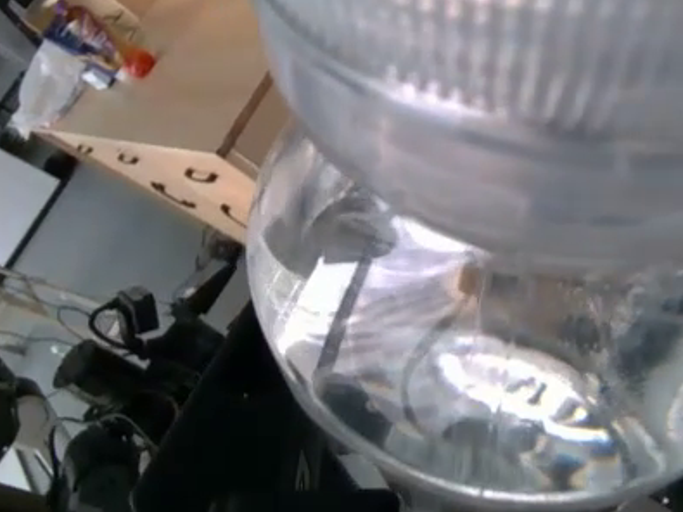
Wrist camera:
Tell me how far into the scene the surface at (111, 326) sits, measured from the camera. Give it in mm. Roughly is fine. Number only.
606
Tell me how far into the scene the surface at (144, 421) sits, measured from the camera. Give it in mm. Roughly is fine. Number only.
592
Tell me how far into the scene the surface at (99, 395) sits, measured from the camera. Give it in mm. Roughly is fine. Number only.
591
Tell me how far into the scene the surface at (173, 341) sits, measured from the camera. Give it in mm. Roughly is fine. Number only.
616
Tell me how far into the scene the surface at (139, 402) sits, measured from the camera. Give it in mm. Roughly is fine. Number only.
591
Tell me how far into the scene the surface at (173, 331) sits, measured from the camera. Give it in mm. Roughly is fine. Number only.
621
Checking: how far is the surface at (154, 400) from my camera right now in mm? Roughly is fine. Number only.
592
